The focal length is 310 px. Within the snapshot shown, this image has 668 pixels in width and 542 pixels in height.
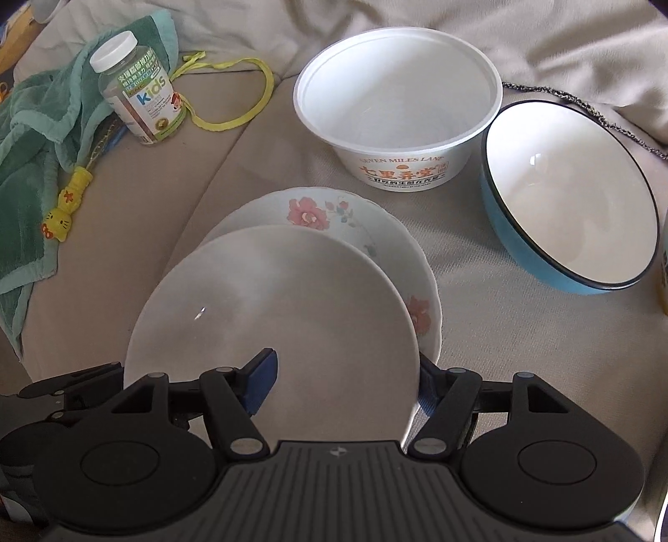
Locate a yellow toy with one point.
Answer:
(67,209)

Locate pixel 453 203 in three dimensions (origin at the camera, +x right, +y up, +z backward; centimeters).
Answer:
(8.7, 6.0, -22.4)

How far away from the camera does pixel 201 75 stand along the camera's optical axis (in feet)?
1.254

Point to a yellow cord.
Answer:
(269, 85)

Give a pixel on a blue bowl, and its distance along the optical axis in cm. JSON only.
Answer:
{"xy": [572, 209], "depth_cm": 20.5}

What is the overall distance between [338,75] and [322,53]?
2.4 centimetres

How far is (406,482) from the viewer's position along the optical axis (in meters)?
0.047

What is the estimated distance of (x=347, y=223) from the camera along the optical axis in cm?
21.5

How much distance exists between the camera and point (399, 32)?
0.640 feet

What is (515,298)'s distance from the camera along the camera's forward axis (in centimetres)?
19.6

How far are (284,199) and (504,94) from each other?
0.835 ft

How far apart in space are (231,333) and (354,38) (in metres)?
0.245

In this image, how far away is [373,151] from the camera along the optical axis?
0.546 feet

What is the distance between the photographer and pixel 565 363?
175 millimetres

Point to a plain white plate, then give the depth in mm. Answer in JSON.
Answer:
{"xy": [284, 309], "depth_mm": 157}

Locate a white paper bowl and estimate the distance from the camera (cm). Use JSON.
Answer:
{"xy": [397, 109], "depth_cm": 26.4}

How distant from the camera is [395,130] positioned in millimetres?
258

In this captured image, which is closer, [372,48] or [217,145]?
[372,48]

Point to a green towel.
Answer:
(38, 154)

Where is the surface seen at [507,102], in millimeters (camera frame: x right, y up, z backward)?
(170, 182, -245)

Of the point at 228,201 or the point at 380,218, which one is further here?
the point at 228,201

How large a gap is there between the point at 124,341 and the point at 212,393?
0.897 ft

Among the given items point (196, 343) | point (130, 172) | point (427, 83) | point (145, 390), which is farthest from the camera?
point (130, 172)
